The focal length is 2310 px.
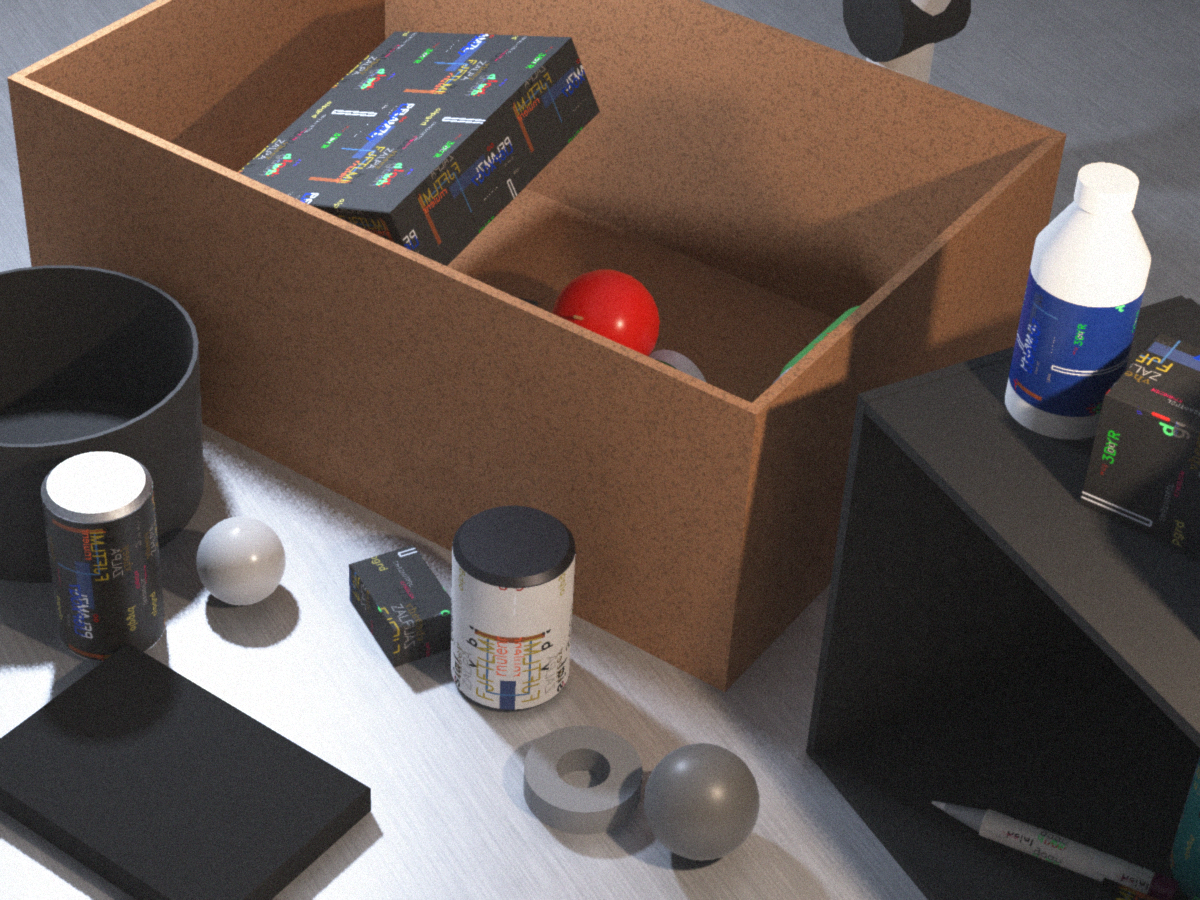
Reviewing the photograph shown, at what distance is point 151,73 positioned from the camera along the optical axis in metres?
1.675

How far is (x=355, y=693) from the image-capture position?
56.32 inches

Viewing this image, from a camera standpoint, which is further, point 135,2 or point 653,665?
point 135,2

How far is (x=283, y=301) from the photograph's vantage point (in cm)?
151.1

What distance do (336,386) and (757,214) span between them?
40.2 cm

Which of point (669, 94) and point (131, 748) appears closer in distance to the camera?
point (131, 748)

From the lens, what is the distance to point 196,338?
4.984 feet

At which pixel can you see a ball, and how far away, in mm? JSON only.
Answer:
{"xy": [701, 801], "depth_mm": 1295}

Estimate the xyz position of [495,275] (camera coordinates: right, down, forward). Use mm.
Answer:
(-81, -135, 1791)

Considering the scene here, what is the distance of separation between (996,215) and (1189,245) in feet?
1.378

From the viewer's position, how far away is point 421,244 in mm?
1498

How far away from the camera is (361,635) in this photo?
1.472 meters

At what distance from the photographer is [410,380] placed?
1.475 metres

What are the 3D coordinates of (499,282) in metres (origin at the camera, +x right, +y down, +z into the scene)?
(-0.078, -0.129, 1.784)

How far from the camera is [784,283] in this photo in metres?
1.779

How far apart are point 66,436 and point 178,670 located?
0.250 m

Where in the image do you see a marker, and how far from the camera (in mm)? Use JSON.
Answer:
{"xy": [1062, 851], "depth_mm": 1327}

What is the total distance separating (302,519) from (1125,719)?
555mm
